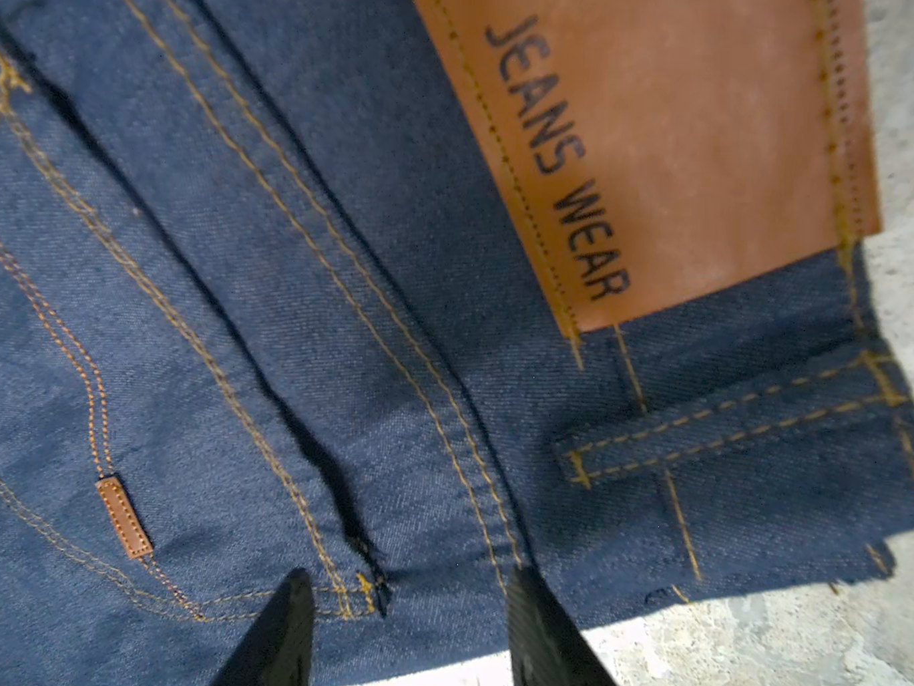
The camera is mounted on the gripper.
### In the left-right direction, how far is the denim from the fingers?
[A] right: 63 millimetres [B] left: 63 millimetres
B

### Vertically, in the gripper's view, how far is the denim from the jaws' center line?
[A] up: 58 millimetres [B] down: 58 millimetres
A

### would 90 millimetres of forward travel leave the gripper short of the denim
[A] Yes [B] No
B

